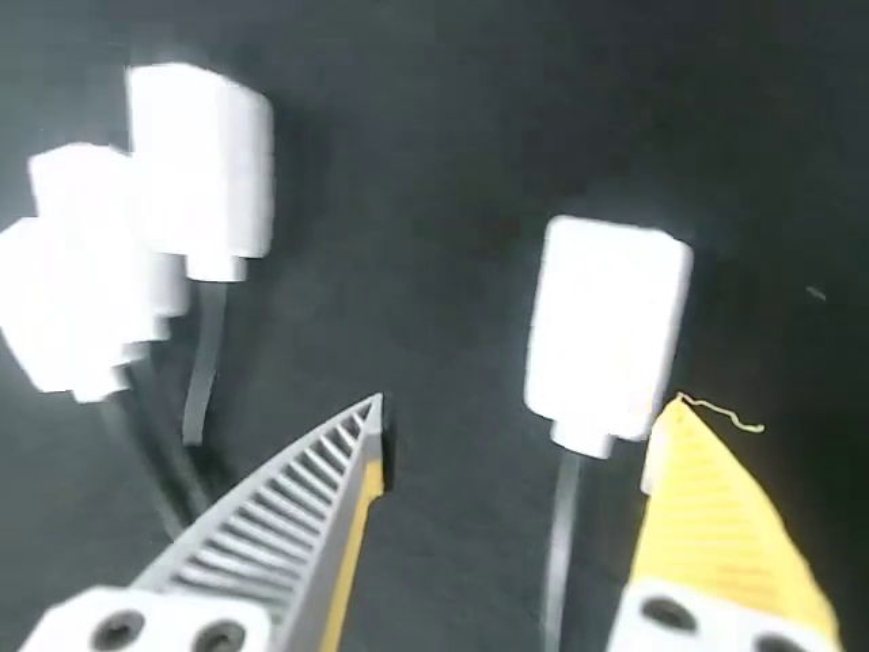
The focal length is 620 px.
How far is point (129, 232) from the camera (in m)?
0.180
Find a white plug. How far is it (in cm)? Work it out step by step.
Location: (614, 279)
Edges: (585, 454), (622, 226)
Size in pixels = √((622 - 585)² + (454 - 226)²) = 231 px
True size ≈ 5.9 cm
Distance from the camera = focal length · true size / size in pixels = 620 · 5.9 / 231 = 15.8 cm
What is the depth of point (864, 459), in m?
0.156
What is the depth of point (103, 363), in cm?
19.2
